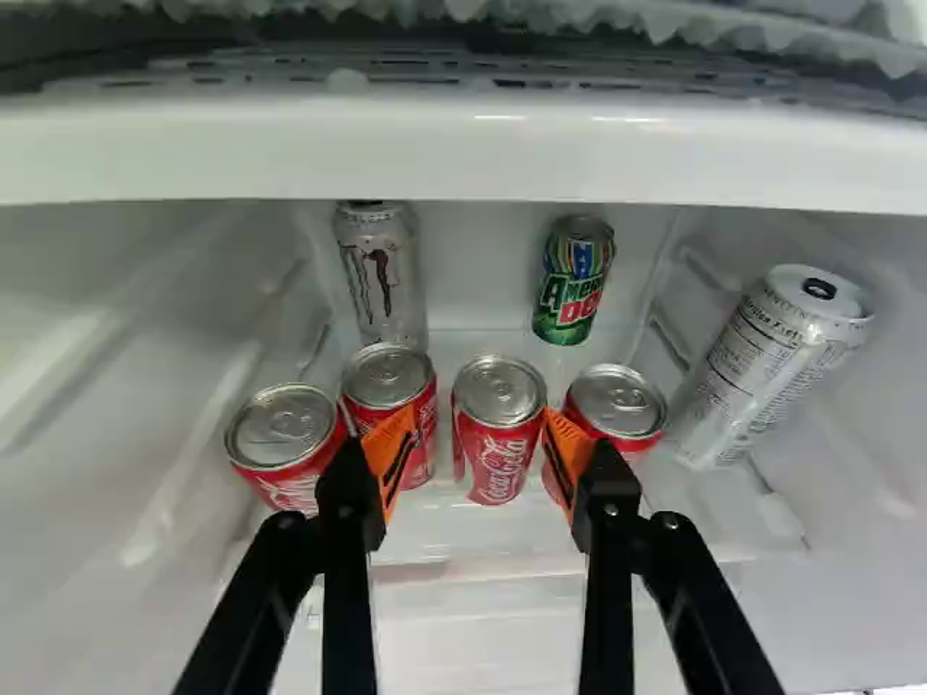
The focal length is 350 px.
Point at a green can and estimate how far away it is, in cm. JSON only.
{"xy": [575, 283], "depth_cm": 32.0}
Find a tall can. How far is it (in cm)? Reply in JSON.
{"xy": [768, 369], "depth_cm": 20.2}
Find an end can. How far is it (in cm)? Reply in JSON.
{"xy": [286, 453], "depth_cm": 17.0}
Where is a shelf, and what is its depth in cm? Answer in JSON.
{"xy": [471, 545], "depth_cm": 23.9}
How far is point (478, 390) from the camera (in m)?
0.20
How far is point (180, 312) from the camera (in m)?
0.19
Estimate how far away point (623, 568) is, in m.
0.10
